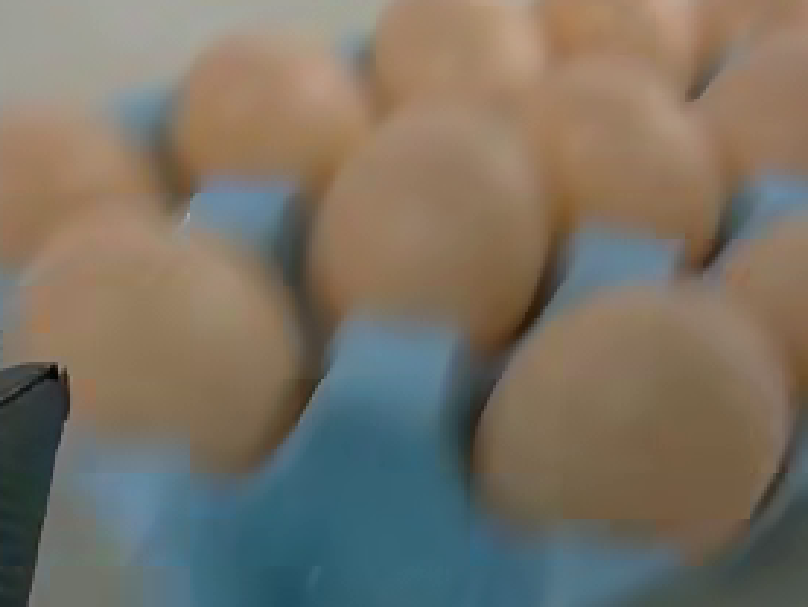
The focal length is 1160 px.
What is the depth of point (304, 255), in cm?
19.5
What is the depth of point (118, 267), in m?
0.158
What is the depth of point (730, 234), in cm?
20.5
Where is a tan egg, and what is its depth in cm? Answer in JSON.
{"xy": [430, 229], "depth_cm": 17.9}
